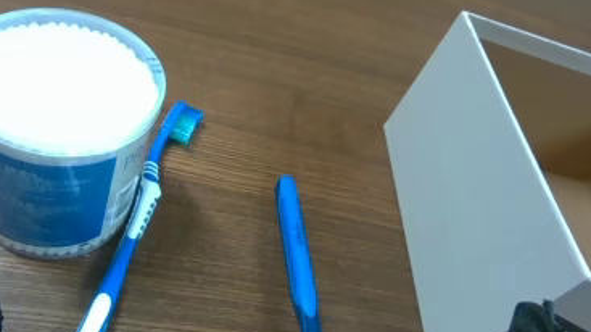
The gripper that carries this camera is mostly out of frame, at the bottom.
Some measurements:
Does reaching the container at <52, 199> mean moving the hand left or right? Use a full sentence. Relative to my fingers, the container at <52, 199> is on my left.
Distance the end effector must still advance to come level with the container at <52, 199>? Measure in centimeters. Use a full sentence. Looking down the gripper's axis, the fingertips are behind the container at <52, 199> by 10.0 cm.
